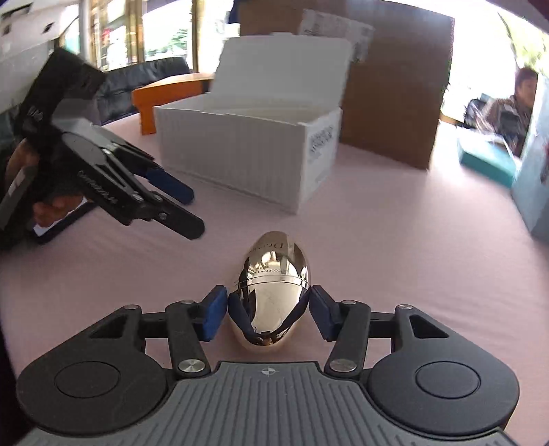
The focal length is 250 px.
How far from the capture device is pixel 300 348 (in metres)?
0.151

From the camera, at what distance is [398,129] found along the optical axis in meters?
0.383

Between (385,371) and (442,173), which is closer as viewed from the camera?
(385,371)

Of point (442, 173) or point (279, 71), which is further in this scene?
point (442, 173)

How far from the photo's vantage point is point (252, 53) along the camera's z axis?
330 mm

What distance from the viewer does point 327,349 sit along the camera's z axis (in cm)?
15.3

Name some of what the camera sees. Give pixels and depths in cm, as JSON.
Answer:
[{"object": "white box", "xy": [247, 150], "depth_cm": 26.2}, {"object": "gold egg-shaped case", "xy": [270, 292], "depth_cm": 11.7}]

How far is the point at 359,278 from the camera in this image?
0.682 feet

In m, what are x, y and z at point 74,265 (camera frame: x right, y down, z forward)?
(-0.198, 0.041, 0.196)

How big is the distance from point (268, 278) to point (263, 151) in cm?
16.5

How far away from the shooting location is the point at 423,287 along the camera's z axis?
0.199 m

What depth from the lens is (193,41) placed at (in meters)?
2.241

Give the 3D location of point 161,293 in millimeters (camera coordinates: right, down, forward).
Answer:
(-90, 55, 184)

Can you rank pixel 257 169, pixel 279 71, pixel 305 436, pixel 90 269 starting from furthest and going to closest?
pixel 279 71, pixel 257 169, pixel 90 269, pixel 305 436

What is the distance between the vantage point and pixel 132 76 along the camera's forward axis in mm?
1483

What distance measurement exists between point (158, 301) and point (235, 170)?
169mm

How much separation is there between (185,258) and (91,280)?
0.308 ft

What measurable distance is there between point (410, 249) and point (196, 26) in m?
3.072
